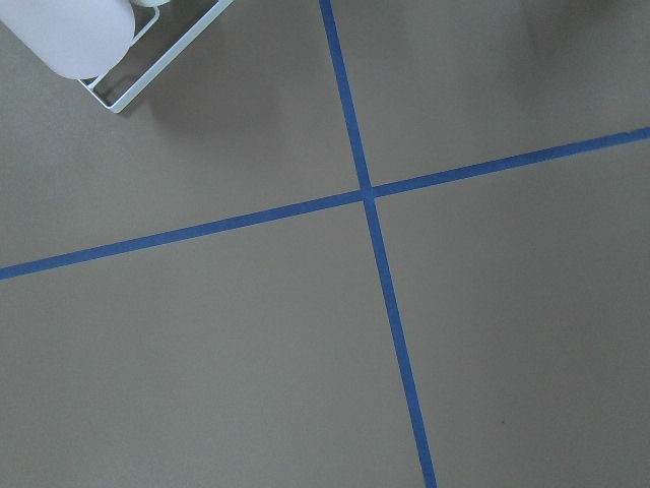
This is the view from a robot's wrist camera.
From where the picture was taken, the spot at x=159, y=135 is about 431 millimeters away.
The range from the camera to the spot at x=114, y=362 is 429 millimeters.
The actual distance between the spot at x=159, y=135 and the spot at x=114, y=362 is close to 211 millimeters.
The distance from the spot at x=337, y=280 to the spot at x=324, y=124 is 141 millimeters.
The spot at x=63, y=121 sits 435 millimeters from the camera.
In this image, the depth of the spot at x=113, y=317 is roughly 430 millimeters.
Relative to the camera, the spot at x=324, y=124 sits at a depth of 426 millimeters.
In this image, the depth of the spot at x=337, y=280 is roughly 423 millimeters.
